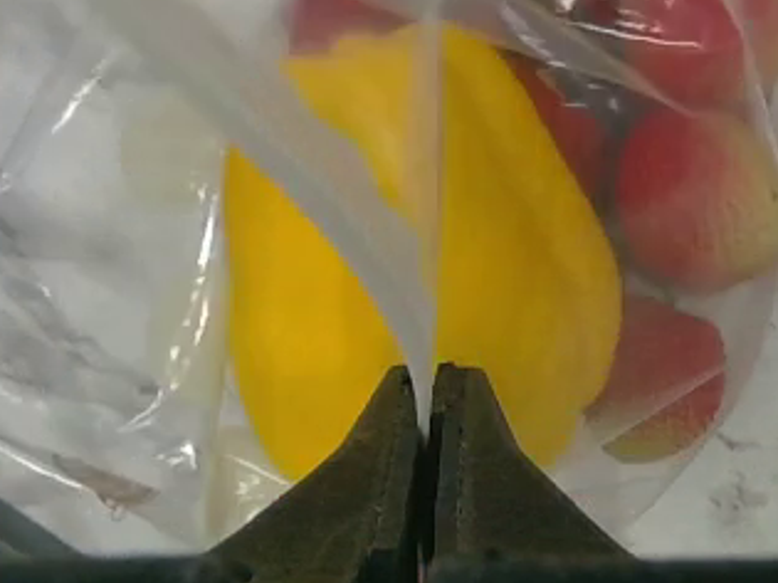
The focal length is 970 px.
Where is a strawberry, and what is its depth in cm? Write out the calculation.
Position in the image: (660, 398)
Edges: (639, 461), (684, 314)
Size in the image = √((684 - 639)² + (461 - 314)²) = 154 px
True size ≈ 4.6 cm
Distance from the camera = focal length · true size / size in the image = 970 · 4.6 / 154 = 29.0 cm
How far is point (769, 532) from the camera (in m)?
0.28
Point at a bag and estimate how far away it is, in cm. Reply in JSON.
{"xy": [354, 16], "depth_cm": 21.6}
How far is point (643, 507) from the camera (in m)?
0.29
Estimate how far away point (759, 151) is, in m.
0.27
